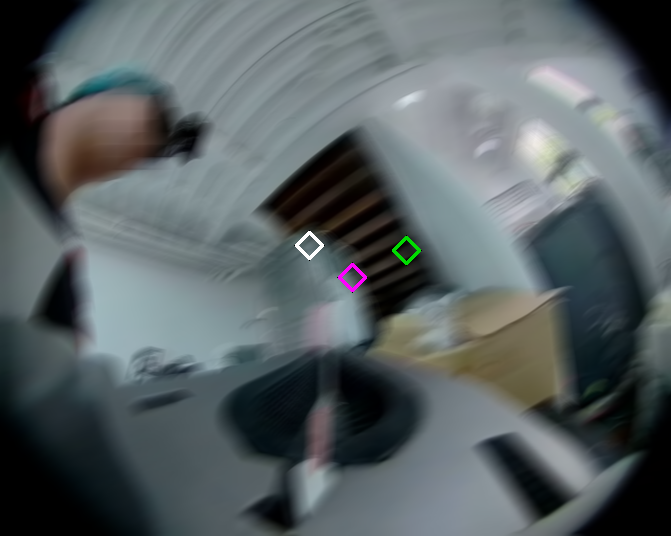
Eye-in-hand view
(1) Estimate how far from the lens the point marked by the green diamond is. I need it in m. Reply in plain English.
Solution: Its depth is about 1.95 m.
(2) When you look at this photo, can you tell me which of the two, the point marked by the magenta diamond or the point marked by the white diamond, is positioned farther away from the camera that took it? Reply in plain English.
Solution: My answer is the point marked by the magenta diamond.
